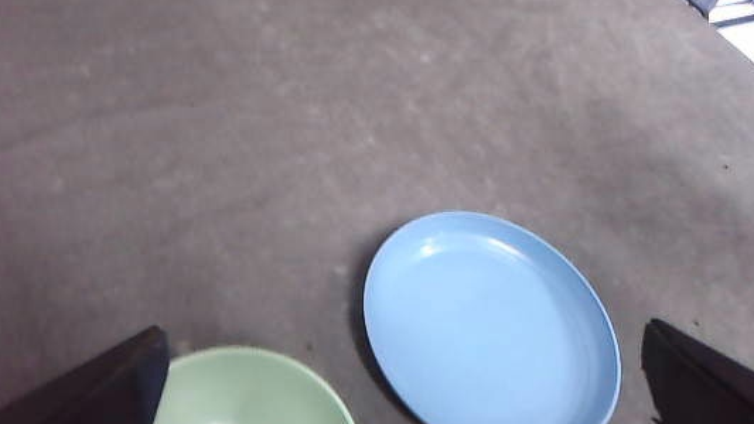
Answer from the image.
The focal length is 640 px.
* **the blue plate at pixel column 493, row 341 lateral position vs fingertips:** Right: 62 millimeters.
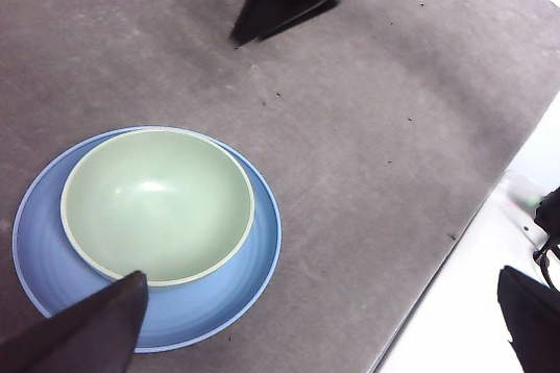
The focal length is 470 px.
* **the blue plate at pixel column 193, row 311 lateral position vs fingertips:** Left: 104 millimeters.
